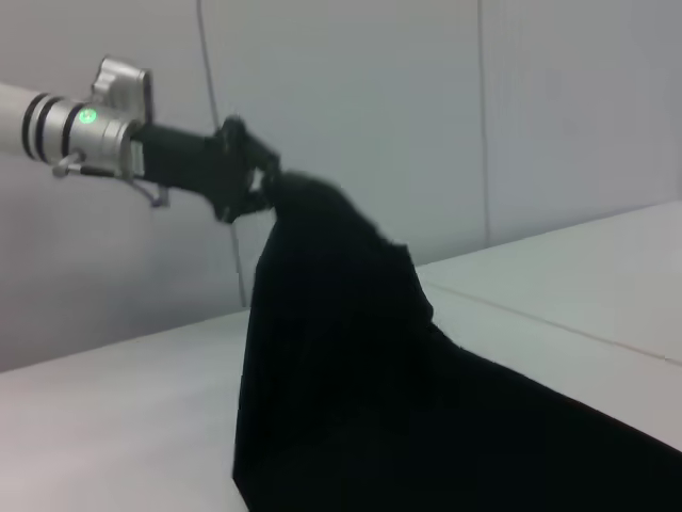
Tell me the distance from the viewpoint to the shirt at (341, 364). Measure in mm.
544
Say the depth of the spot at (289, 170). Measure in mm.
871
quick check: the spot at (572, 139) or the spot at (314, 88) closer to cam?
spot at (314, 88)
